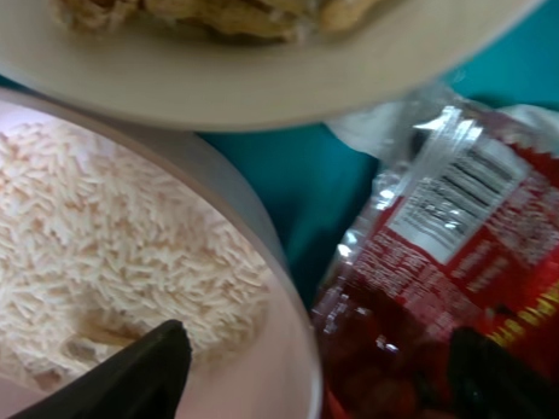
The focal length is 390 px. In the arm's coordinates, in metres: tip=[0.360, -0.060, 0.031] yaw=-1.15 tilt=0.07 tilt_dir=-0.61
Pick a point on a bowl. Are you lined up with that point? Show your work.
Bowl: pixel (268, 380)
Going straight down, the gripper lands at: (311, 278)
Error right in the picture ≈ -0.014 m
Error up in the picture ≈ -0.023 m
Picture right, in the arm's axes = (cos(yaw), sin(yaw)) = (cos(-1.15), sin(-1.15)) = (0.408, -0.913)
Picture up, in the arm's axes = (-sin(yaw), cos(yaw)) = (0.913, 0.408)
Move = error right × picture right + error up × picture up = -0.014 × (0.408, -0.913) + (-0.023) × (0.913, 0.408) = (-0.027, 0.003) m
New position = tip + move = (0.360, -0.060) + (-0.027, 0.003) = (0.333, -0.057) m
Length of the move = √((-0.027)² + 0.003²) = 0.027 m
Lined up (within 0.02 m)? 0.027 ≥ 0.02, so no
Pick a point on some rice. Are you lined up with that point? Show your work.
Rice: pixel (103, 255)
Going straight down, the gripper lands at: (311, 278)
Error right in the picture ≈ -0.057 m
Error up in the picture ≈ 0.013 m
Picture right, in the arm's axes = (cos(yaw), sin(yaw)) = (cos(-1.15), sin(-1.15)) = (0.408, -0.913)
Picture up, in the arm's axes = (-sin(yaw), cos(yaw)) = (0.913, 0.408)
Move = error right × picture right + error up × picture up = -0.057 × (0.408, -0.913) + 0.013 × (0.913, 0.408) = (-0.011, 0.057) m
New position = tip + move = (0.360, -0.060) + (-0.011, 0.057) = (0.349, -0.003) m
Length of the move = √((-0.011)² + 0.057²) = 0.058 m
Lined up (within 0.02 m)? 0.058 ≥ 0.02, so no
